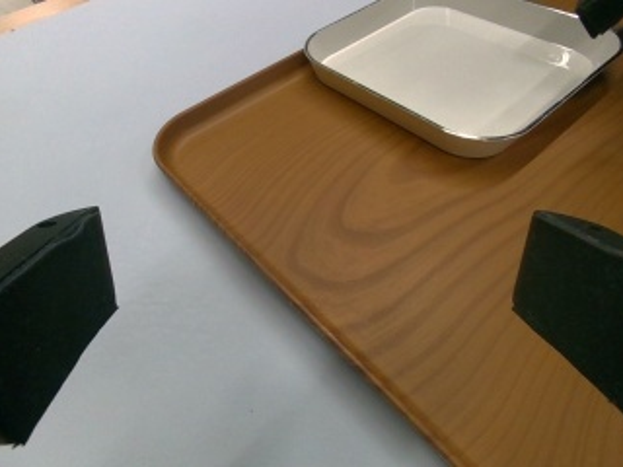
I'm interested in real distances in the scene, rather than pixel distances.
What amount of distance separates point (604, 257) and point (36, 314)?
9.8cm

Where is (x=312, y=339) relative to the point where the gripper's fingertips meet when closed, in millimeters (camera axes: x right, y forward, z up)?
(-2, 61, -41)

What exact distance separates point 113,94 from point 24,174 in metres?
0.09

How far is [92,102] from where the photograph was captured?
11.14 inches

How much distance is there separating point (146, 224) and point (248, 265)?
0.201 feet

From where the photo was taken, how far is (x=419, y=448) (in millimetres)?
148

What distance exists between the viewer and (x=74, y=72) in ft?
1.01

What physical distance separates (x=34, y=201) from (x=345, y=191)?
17.3 cm

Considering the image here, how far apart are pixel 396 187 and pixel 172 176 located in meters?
0.12

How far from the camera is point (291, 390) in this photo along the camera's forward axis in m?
0.16

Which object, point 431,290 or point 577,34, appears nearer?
point 431,290

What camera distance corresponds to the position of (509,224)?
203 millimetres

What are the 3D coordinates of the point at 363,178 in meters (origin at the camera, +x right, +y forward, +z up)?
(0.027, 0.225, 0.029)

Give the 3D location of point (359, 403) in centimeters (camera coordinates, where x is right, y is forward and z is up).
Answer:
(1.7, 15.7, -6.3)

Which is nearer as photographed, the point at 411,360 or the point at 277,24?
the point at 411,360

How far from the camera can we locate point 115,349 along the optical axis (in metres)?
0.17

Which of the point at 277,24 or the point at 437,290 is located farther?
the point at 277,24

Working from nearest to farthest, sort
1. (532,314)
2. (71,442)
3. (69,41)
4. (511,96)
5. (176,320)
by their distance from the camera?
(532,314) < (71,442) < (176,320) < (511,96) < (69,41)

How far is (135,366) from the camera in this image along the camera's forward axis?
167 millimetres

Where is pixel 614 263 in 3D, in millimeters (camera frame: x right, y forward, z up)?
(51, 75, -5)

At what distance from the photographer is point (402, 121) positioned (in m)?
0.24

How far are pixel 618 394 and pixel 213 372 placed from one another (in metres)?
0.13

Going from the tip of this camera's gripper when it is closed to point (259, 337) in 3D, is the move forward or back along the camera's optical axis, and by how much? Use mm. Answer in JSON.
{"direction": "forward", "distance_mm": 62}

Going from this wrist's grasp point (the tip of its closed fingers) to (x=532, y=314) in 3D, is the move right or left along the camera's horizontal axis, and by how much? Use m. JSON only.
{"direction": "right", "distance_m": 0.045}

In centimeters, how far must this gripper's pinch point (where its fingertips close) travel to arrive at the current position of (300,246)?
8.7

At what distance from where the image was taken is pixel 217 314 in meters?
0.18

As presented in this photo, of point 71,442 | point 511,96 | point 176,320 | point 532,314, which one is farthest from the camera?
point 511,96
